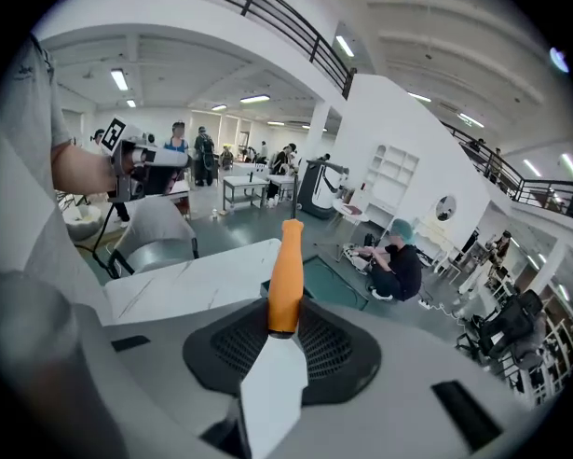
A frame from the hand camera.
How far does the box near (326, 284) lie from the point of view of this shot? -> ~0.415 m
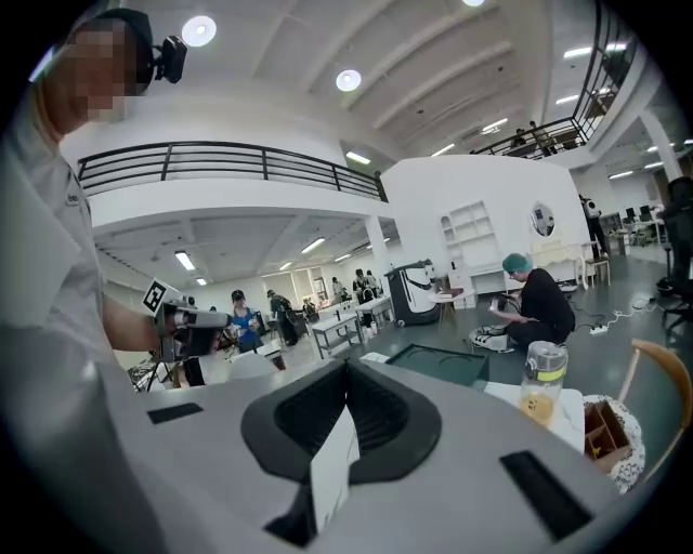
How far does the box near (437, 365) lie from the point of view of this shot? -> ~0.357 m
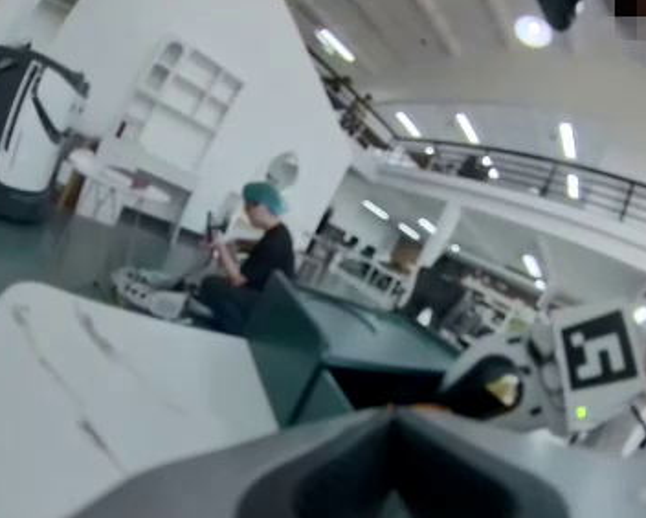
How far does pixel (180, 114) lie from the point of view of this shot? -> ~2.715 m
